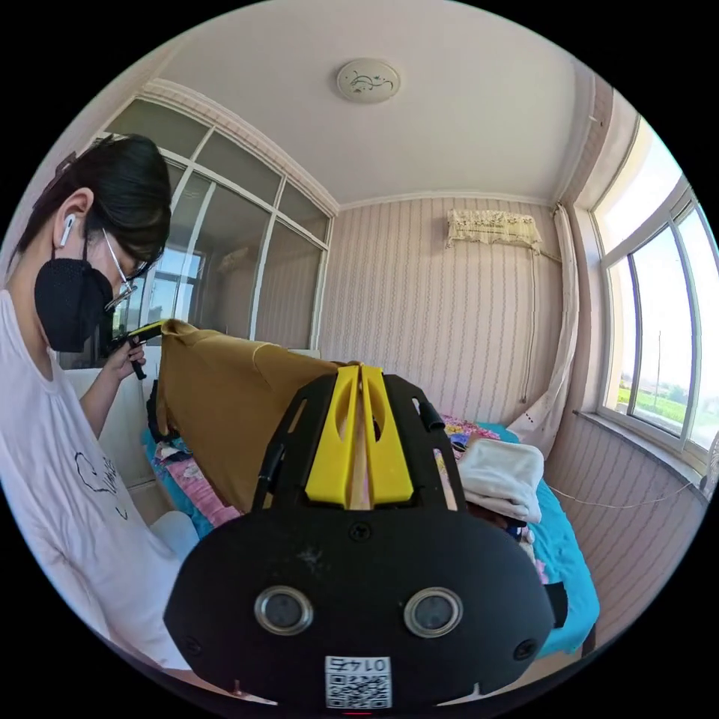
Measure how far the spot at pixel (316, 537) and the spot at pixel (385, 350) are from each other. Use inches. It comes to 87.2 inches.
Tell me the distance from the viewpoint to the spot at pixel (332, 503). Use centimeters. 5.7 centimeters from the camera.
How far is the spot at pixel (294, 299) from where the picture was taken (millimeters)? It's roughly 2232 millimeters from the lens.
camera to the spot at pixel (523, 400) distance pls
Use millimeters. Looks like 1695 millimeters.
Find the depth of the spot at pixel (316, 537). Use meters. The depth is 0.042 meters.
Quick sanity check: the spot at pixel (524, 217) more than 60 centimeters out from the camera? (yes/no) Yes.
